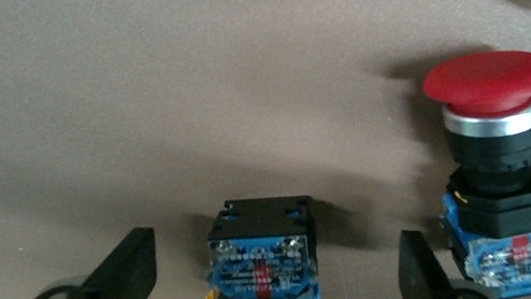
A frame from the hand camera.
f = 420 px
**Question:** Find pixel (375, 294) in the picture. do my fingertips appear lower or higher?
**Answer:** higher

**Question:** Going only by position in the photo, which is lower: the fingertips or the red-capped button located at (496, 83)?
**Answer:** the fingertips

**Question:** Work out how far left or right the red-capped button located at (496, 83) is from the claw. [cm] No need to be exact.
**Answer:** right 7 cm

